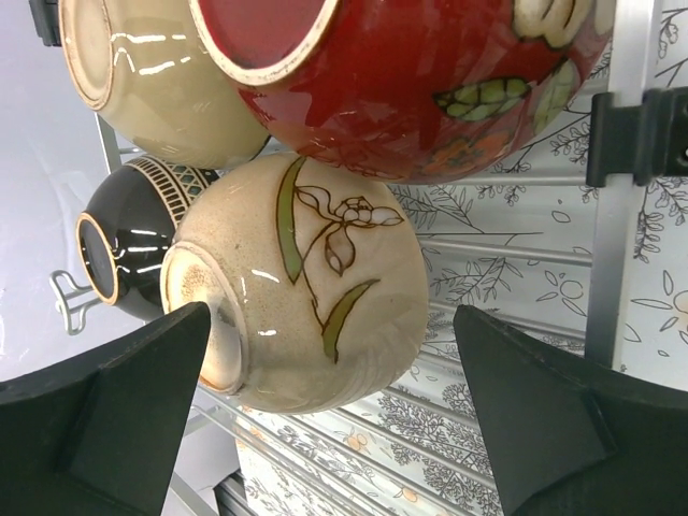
If the gripper picked up the dark bowl at pixel x=127, y=223, would it bring it closer to the camera or farther from the camera to place it at the red bowl at pixel x=400, y=90?
(A) closer (B) farther
(A) closer
In the image, to move the dark bowl at pixel x=127, y=223 to the red bowl at pixel x=400, y=90, is the direction down or up?
(A) up (B) down
(A) up
Which way does the dark bowl at pixel x=127, y=223 need to move relative to the camera to reach the beige bowl at pixel x=299, y=252, farther or closer?
(A) closer (B) farther
(A) closer
In the picture, would the dark bowl at pixel x=127, y=223 be moved right or left to get to the red bowl at pixel x=400, y=90?
(A) right (B) left
(A) right
Which side is the dark bowl at pixel x=127, y=223 on compared to the beige bowl at pixel x=299, y=252 in the image, right or left?
(A) right (B) left
(B) left
Assuming the beige bowl at pixel x=299, y=252 stays put, should the red bowl at pixel x=400, y=90 be carried down or up in the picture to reach it?
(A) up (B) down
(B) down
